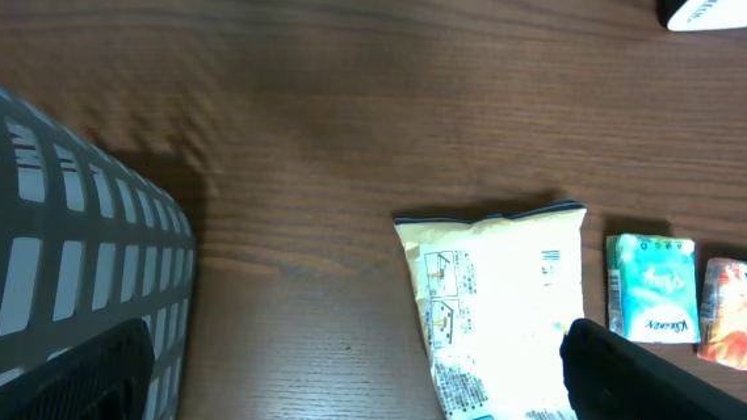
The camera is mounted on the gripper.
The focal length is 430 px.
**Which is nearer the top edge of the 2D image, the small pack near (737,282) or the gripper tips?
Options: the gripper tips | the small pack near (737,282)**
the small pack near (737,282)

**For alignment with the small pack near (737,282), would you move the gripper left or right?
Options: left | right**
right

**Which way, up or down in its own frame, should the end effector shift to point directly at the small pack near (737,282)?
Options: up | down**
down

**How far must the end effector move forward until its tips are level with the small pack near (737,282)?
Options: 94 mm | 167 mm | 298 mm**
167 mm

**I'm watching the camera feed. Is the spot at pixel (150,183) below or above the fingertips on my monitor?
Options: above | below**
above

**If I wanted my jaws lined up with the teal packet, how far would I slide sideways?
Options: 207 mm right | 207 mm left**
207 mm right

